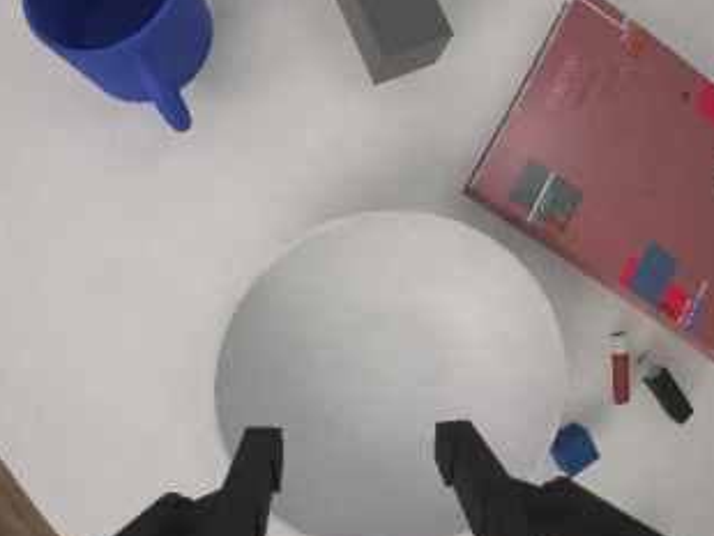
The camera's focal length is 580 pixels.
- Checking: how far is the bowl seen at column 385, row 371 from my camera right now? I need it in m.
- 0.326 metres
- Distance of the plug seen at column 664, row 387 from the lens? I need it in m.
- 0.329 metres
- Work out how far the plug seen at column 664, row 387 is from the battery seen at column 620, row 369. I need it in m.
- 0.035 metres
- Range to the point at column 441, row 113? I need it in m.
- 0.329 metres
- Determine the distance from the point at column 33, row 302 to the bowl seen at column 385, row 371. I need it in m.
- 0.213 metres
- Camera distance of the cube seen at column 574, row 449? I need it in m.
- 0.317 metres
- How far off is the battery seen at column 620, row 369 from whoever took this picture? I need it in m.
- 0.331 metres
